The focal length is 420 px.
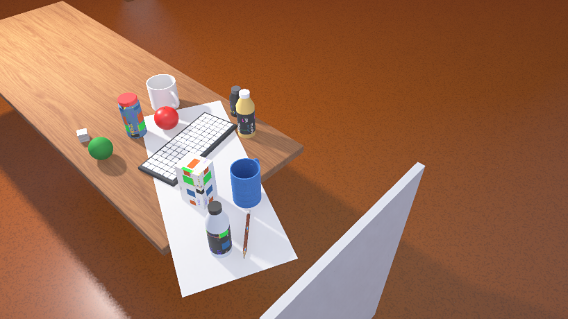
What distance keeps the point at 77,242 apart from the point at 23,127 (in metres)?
0.925

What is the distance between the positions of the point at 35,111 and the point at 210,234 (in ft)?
2.825

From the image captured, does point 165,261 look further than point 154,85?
Yes

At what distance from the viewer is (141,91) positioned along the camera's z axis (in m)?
1.476

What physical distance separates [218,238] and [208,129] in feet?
1.528

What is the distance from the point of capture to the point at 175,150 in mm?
1232

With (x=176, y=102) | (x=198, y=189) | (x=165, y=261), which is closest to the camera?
(x=198, y=189)

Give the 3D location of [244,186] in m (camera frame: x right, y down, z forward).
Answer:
(-0.098, 0.066, 1.035)

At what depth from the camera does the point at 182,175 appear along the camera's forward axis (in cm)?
103.4

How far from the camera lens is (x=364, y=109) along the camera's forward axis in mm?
2419

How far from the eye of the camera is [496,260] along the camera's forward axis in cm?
168.8

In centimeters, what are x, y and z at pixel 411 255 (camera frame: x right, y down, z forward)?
(51.6, 38.9, 170.0)

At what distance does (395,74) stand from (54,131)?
2.039 m

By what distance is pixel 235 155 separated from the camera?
1.239 meters

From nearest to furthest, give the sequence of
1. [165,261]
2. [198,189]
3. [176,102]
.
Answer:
[198,189]
[176,102]
[165,261]

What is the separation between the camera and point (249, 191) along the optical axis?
3.444ft

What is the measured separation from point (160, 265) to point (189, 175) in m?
0.783

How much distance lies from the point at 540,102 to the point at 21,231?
278.8 cm

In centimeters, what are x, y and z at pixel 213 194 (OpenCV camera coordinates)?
(-18.5, 9.2, 110.3)

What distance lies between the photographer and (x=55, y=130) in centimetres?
131.4

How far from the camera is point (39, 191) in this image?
1928mm
